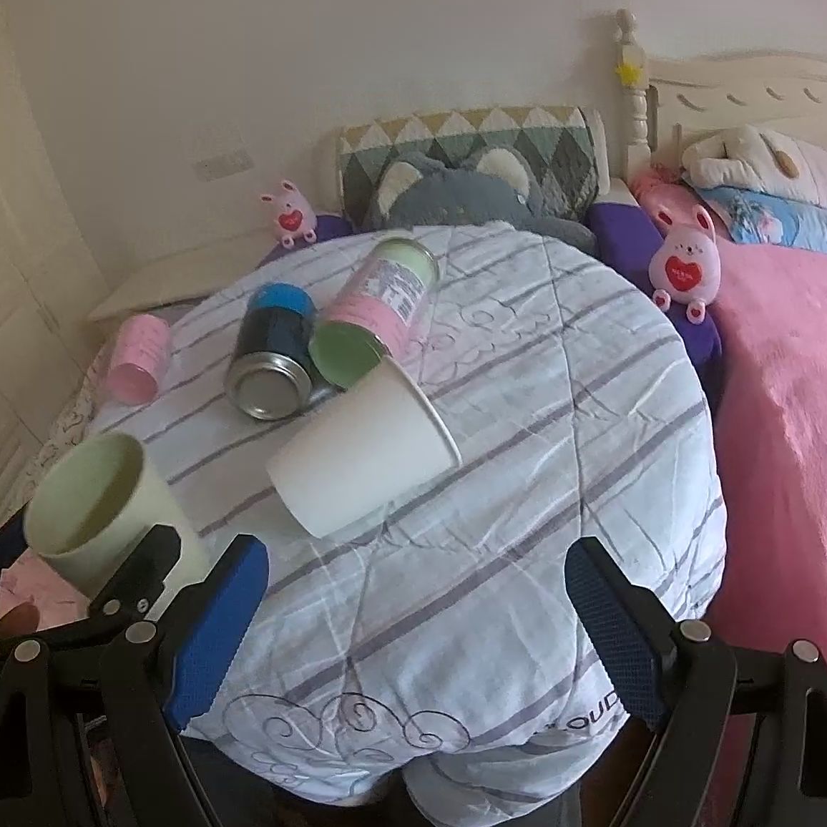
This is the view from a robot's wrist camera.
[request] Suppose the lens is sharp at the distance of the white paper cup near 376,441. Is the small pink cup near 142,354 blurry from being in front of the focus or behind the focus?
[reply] behind the focus
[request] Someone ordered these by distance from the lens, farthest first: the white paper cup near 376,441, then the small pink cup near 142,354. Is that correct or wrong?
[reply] wrong
